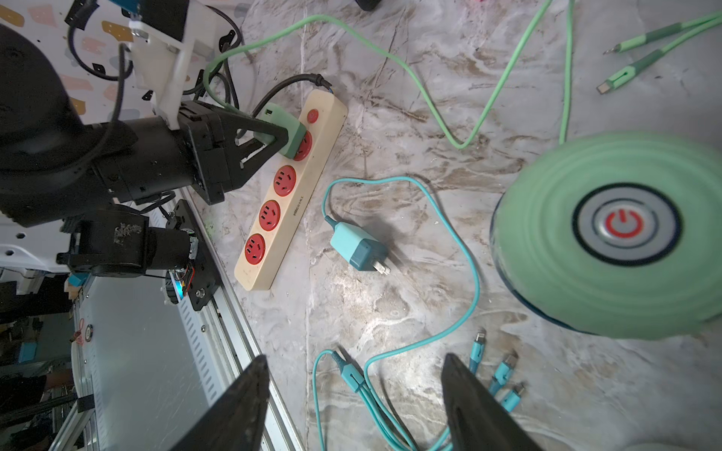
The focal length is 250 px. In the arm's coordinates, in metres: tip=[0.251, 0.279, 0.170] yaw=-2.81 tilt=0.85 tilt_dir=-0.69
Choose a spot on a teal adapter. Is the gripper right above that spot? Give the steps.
Teal adapter: pixel (359, 248)
Going straight down, the gripper lands at: (445, 322)
Gap right in the image ≈ -0.061 m
Gap up in the image ≈ 0.059 m
Image right, in the arm's axes = (cos(yaw), sin(yaw)) = (cos(-2.81), sin(-2.81)) = (-0.946, -0.326)
Image up, in the arm's axes = (-sin(yaw), cos(yaw)) = (0.326, -0.946)
Move = gap right * image right + gap up * image up = -0.061 * (-0.946, -0.326) + 0.059 * (0.326, -0.946) = (0.077, -0.036) m
Target = tip + move = (0.251, 0.279) + (0.077, -0.036) = (0.328, 0.243) m
Length of the move = sqrt(0.077^2 + (-0.036)^2) = 0.085 m
Lined up (within 0.02 m)? 0.085 >= 0.02, so no
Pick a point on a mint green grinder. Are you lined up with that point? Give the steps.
Mint green grinder: pixel (607, 220)
Going straight down, the gripper lands at: (445, 322)
Gap right in the image ≈ 0.087 m
Gap up in the image ≈ 0.050 m
Image right, in the arm's axes = (cos(yaw), sin(yaw)) = (cos(-2.81), sin(-2.81)) = (-0.946, -0.326)
Image up, in the arm's axes = (-sin(yaw), cos(yaw)) = (0.326, -0.946)
Move = gap right * image right + gap up * image up = 0.087 * (-0.946, -0.326) + 0.050 * (0.326, -0.946) = (-0.066, -0.076) m
Target = tip + move = (0.251, 0.279) + (-0.066, -0.076) = (0.185, 0.203) m
Length of the move = sqrt((-0.066)^2 + (-0.076)^2) = 0.101 m
Lined up (within 0.02 m)? 0.101 >= 0.02, so no
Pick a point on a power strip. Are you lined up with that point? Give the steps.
Power strip: pixel (324, 111)
Going straight down, the gripper lands at: (445, 322)
Gap right in the image ≈ -0.113 m
Gap up in the image ≈ 0.213 m
Image right, in the arm's axes = (cos(yaw), sin(yaw)) = (cos(-2.81), sin(-2.81)) = (-0.946, -0.326)
Image up, in the arm's axes = (-sin(yaw), cos(yaw)) = (0.326, -0.946)
Move = gap right * image right + gap up * image up = -0.113 * (-0.946, -0.326) + 0.213 * (0.326, -0.946) = (0.176, -0.165) m
Target = tip + move = (0.251, 0.279) + (0.176, -0.165) = (0.427, 0.114) m
Length of the move = sqrt(0.176^2 + (-0.165)^2) = 0.241 m
Lined up (within 0.02 m)? 0.241 >= 0.02, so no
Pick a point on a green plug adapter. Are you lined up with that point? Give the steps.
Green plug adapter: pixel (274, 115)
Going straight down, the gripper lands at: (445, 322)
Gap right in the image ≈ -0.160 m
Gap up in the image ≈ 0.206 m
Image right, in the arm's axes = (cos(yaw), sin(yaw)) = (cos(-2.81), sin(-2.81)) = (-0.946, -0.326)
Image up, in the arm's axes = (-sin(yaw), cos(yaw)) = (0.326, -0.946)
Move = gap right * image right + gap up * image up = -0.160 * (-0.946, -0.326) + 0.206 * (0.326, -0.946) = (0.219, -0.143) m
Target = tip + move = (0.251, 0.279) + (0.219, -0.143) = (0.470, 0.136) m
Length of the move = sqrt(0.219^2 + (-0.143)^2) = 0.262 m
Lined up (within 0.02 m)? 0.262 >= 0.02, so no
